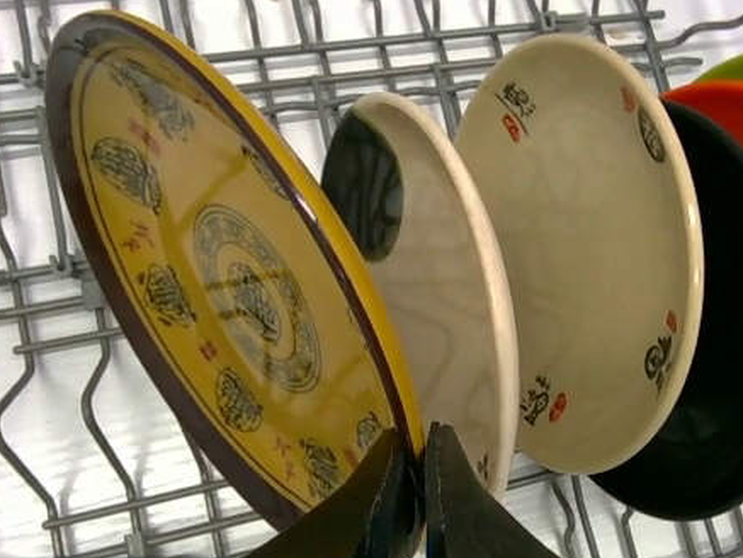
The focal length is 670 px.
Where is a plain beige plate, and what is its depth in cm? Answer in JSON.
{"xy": [567, 142], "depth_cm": 23.2}
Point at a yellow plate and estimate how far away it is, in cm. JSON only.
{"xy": [230, 273], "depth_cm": 18.1}
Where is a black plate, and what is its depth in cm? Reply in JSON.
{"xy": [725, 439], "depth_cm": 21.1}
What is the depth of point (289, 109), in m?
0.302
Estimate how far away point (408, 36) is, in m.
0.318
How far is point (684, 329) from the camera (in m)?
0.185
